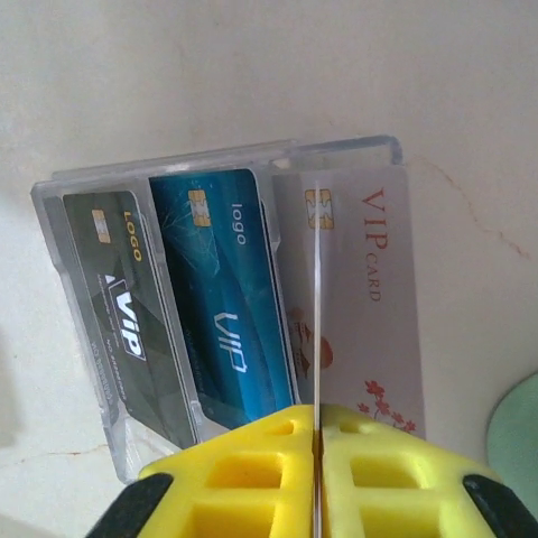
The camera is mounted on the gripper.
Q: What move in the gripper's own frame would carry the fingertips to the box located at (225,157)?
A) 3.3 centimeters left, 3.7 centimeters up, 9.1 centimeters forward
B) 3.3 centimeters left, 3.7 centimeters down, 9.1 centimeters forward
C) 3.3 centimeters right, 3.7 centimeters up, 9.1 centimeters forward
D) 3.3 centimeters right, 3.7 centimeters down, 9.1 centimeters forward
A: A
